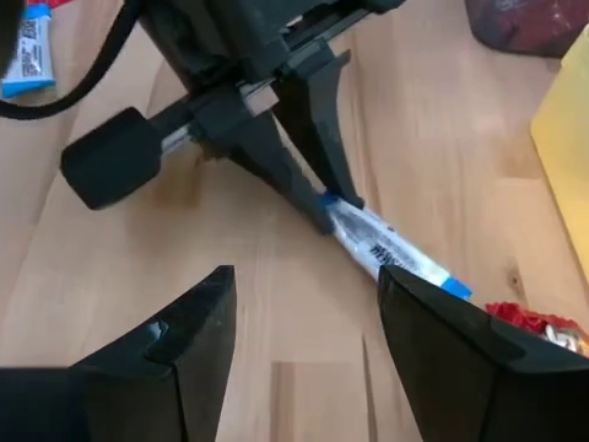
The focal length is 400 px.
point [255, 165] camera range = 19.3 cm
point [367, 120] camera range = 26.2 cm
point [26, 96] camera range = 25.3 cm
point [206, 170] camera range = 23.5 cm
point [12, 176] camera range = 22.4 cm
point [69, 118] camera range = 24.8 cm
measured depth of point [71, 346] = 18.2 cm
